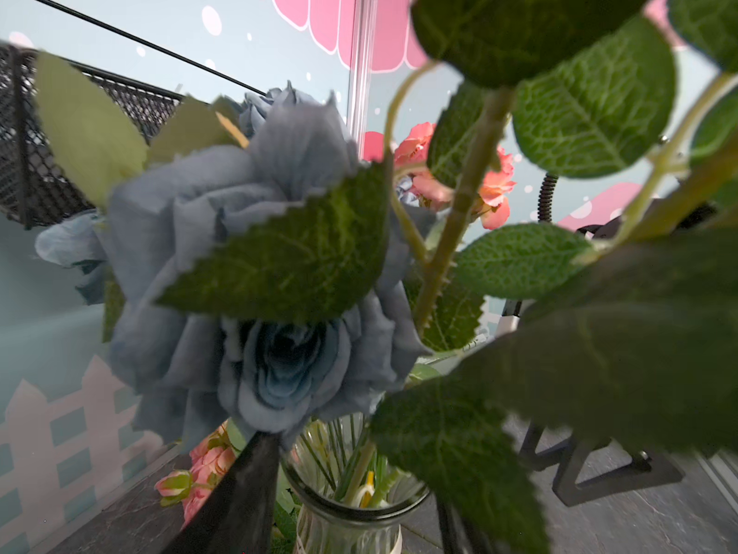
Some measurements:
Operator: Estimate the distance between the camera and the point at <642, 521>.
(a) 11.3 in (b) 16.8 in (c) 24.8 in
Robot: b
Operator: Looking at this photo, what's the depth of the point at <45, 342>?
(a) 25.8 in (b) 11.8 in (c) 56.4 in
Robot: b
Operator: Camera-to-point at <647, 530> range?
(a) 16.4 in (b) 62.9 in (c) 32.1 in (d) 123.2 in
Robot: a
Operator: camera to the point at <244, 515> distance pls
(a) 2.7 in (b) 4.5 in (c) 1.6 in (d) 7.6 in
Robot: a
